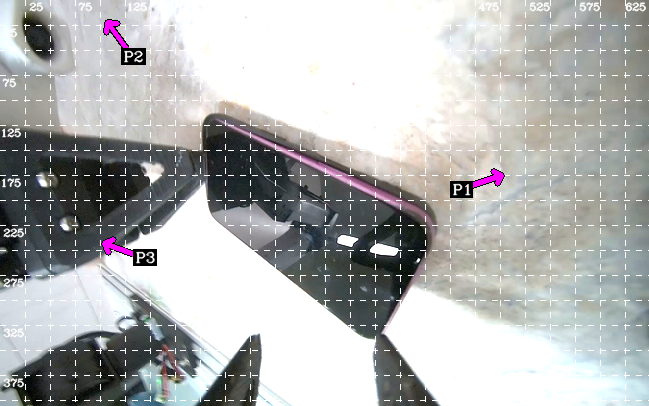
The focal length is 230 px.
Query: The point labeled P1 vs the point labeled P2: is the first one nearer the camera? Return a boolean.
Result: True
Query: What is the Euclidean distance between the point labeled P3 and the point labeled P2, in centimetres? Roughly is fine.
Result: 20
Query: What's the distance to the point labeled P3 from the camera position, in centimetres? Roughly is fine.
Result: 12
